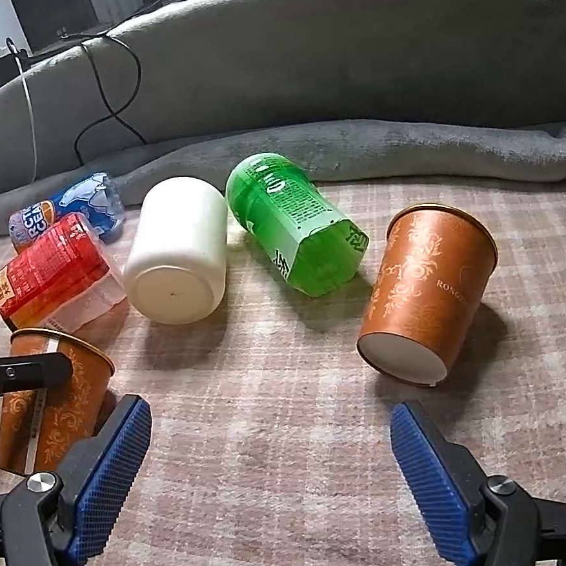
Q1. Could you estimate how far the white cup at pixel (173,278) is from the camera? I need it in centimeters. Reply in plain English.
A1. The white cup at pixel (173,278) sits 24.9 cm from the camera.

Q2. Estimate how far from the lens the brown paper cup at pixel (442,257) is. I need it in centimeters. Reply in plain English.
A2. Measured from the camera, the brown paper cup at pixel (442,257) is 19.3 cm away.

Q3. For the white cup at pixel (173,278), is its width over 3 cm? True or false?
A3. true

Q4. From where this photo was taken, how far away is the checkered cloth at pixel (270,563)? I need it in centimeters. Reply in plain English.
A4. The checkered cloth at pixel (270,563) has a depth from the camera of 16.3 cm.

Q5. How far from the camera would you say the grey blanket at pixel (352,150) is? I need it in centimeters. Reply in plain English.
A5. The distance from the camera to the grey blanket at pixel (352,150) is 34.4 cm.

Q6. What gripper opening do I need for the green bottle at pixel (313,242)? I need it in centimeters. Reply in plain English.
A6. The estimated width of the green bottle at pixel (313,242) is 5.4 cm.

